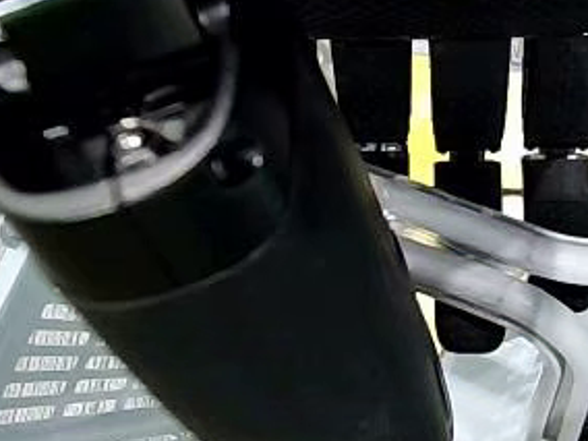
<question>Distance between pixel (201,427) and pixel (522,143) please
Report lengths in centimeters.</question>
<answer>I get 9.2 centimeters.</answer>
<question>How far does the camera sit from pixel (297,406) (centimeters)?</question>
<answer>Looks like 6.8 centimeters.</answer>
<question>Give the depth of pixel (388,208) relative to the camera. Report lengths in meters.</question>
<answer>Somewhere near 0.113 meters.</answer>
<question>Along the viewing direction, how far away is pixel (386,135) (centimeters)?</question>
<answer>I'd estimate 13.2 centimeters.</answer>
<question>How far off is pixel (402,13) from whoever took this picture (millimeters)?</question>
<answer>Approximately 63 millimeters.</answer>
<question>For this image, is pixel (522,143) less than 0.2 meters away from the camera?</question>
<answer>Yes.</answer>
